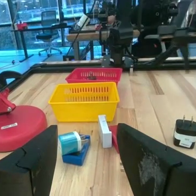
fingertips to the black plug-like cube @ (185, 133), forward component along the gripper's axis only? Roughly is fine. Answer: About 6 inches.
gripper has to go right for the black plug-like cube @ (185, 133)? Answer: Yep.
